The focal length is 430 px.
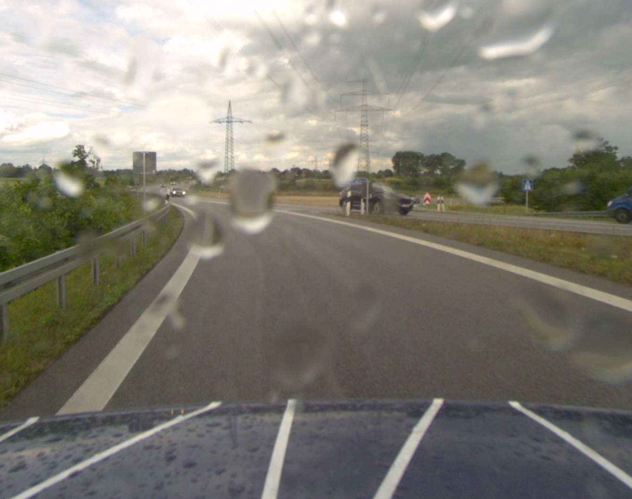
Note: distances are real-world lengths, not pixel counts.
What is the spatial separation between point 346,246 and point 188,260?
3.62 meters

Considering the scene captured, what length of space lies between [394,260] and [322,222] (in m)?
7.93

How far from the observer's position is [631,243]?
416 inches

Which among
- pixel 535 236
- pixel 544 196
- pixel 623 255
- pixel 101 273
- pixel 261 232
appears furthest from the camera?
pixel 544 196

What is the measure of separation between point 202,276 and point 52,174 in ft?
23.1

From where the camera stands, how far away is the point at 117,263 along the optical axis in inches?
314

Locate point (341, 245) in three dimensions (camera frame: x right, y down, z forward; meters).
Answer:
(0.55, -0.14, 10.62)

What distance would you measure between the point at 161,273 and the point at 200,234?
18.8 ft

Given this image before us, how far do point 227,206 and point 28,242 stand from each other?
19.1m

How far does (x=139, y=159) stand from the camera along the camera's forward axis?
49.9ft

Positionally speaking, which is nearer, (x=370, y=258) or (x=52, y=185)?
(x=370, y=258)

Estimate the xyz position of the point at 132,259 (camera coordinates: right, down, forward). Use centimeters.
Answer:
(-405, 21, 933)

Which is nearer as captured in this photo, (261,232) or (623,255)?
(623,255)

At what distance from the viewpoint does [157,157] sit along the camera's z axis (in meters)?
15.3

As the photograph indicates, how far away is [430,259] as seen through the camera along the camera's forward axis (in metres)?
8.49

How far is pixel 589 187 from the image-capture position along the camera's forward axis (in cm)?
4537

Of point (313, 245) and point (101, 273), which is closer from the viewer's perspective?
point (101, 273)

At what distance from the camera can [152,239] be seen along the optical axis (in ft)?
38.7

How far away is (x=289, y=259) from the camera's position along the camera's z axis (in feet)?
29.4

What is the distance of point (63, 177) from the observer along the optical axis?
12.5 m

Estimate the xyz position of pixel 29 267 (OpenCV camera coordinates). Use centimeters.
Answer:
(-701, 44, 1027)

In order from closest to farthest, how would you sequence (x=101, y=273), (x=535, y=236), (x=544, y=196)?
(x=101, y=273) < (x=535, y=236) < (x=544, y=196)

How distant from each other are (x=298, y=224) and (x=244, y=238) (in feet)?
12.7
